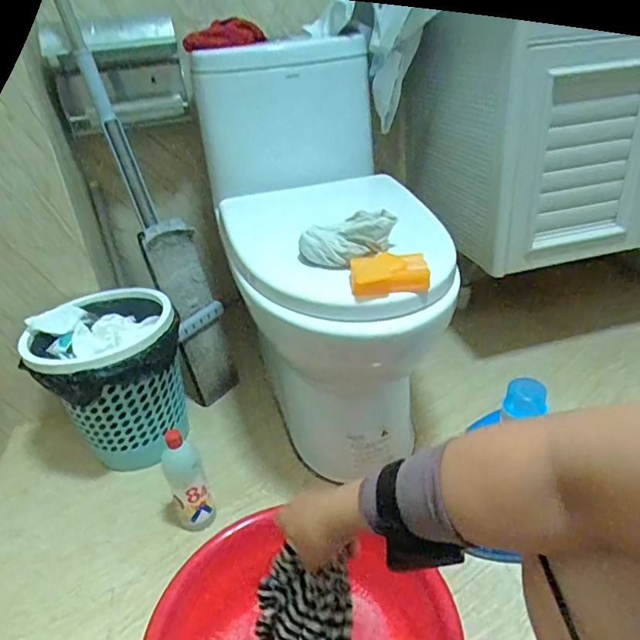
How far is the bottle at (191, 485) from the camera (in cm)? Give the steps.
Opposite edges: (170, 428), (202, 529)
True span ≈ 17.5 cm
Span in the image = √((202 - 170)² + (529 - 428)²) = 106 px
Focal length ≈ 510 px
Distance from the camera = focal length · true span / span in the image = 510 · 17.5 / 106 = 84.2 cm
